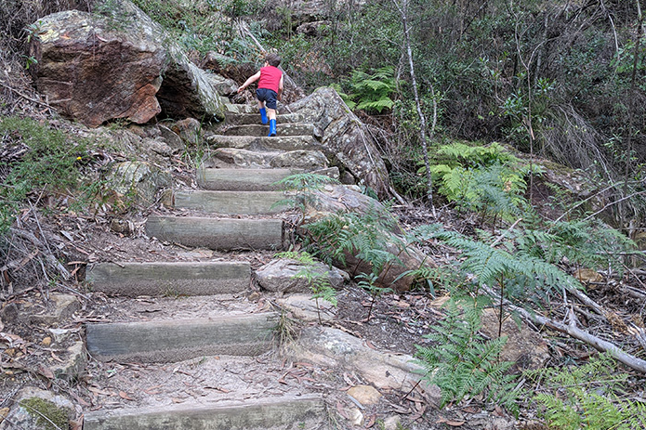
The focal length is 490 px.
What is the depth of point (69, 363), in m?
2.795
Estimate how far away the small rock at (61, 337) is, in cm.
294.3
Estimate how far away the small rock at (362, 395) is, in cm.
286.1
